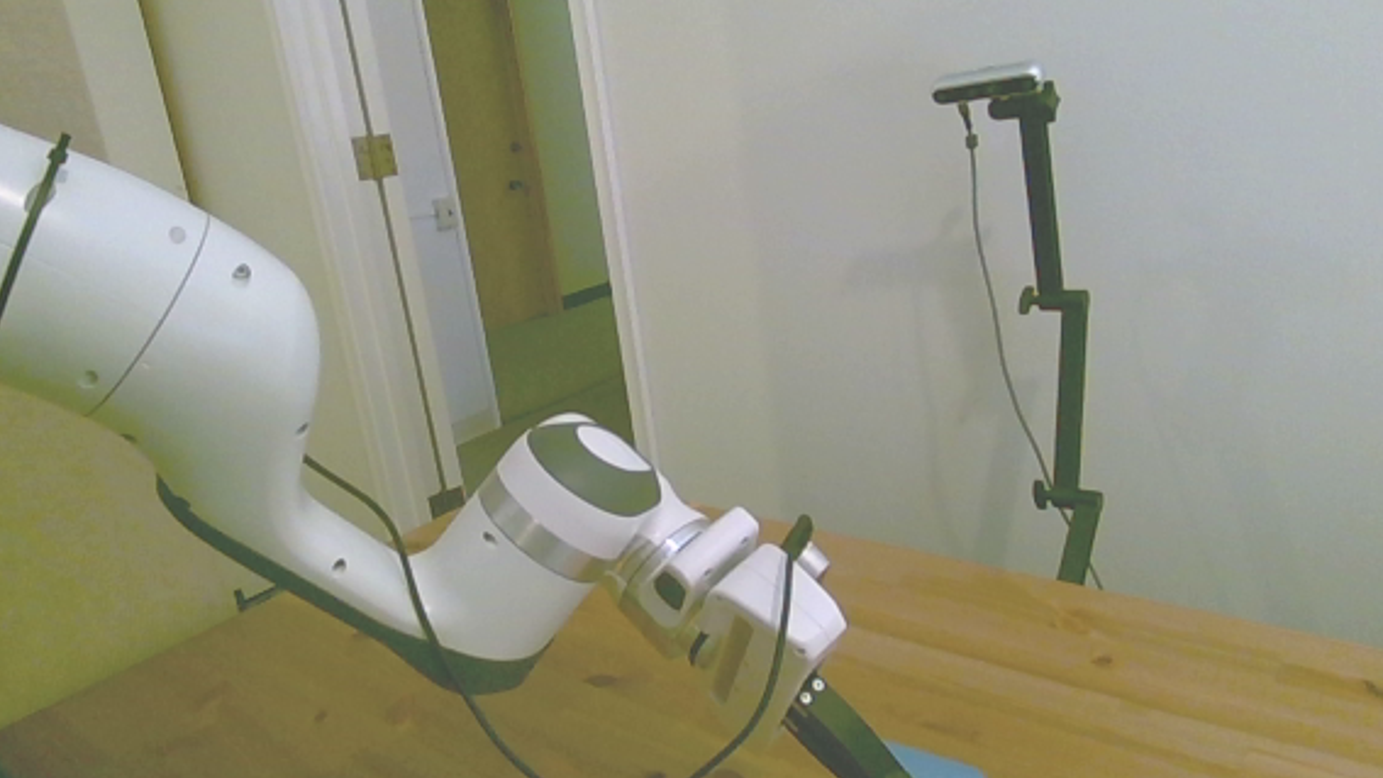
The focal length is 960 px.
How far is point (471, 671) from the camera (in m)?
0.569
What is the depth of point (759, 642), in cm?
57.0
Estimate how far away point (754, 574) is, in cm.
55.8
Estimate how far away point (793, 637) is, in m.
0.533
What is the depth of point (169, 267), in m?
0.416
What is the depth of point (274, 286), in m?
0.451
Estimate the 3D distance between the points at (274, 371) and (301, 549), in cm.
11.5
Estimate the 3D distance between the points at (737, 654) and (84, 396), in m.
0.394
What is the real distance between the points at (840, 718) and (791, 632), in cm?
9.2
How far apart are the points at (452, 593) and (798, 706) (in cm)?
22.3
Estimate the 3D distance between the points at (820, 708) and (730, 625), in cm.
7.3
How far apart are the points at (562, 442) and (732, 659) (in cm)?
18.6
